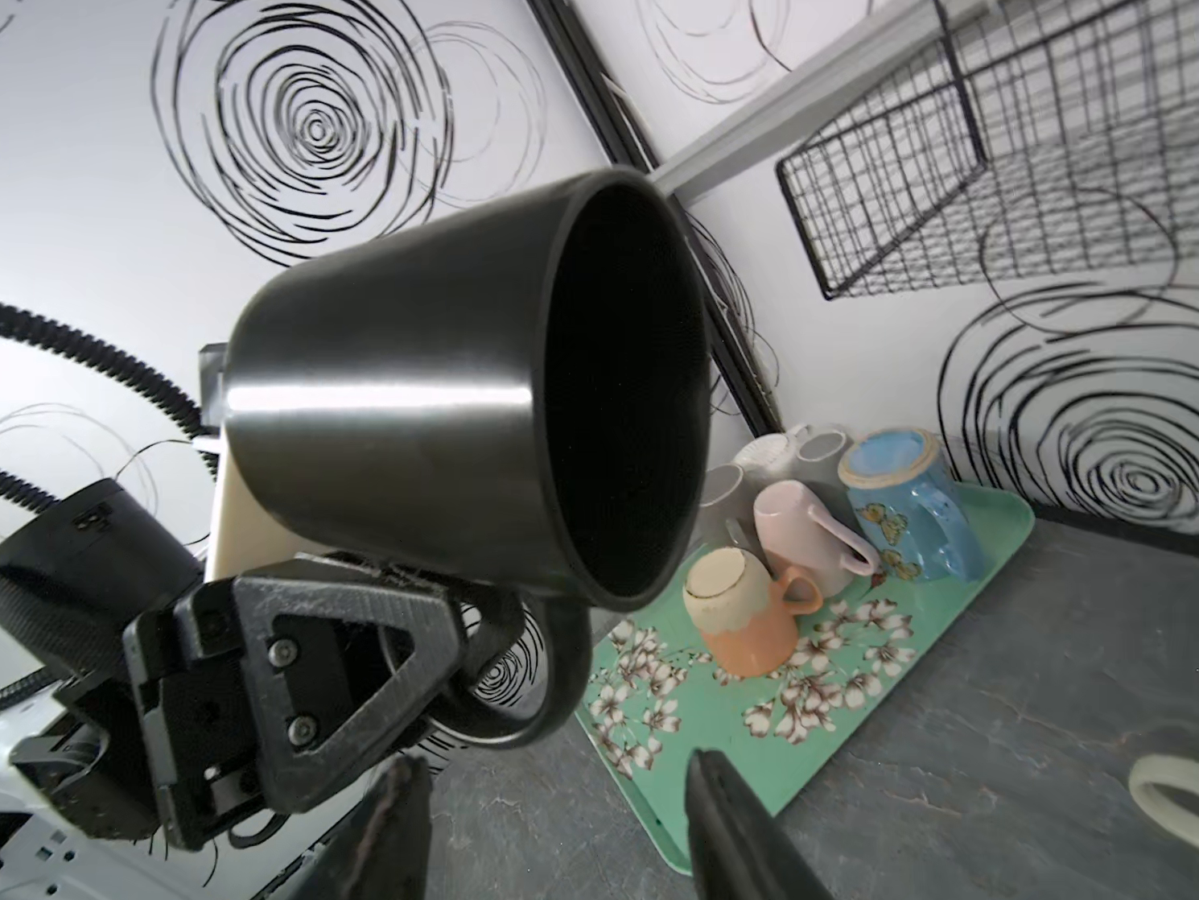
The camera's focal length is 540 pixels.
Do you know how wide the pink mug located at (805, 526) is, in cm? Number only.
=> 6.1
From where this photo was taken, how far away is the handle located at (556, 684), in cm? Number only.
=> 12.2
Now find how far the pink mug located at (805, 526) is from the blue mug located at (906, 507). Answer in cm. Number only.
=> 8.8
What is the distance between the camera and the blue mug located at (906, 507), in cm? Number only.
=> 47.2
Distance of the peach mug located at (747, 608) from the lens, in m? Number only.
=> 0.505
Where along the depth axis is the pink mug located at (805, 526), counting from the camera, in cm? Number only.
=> 53.2
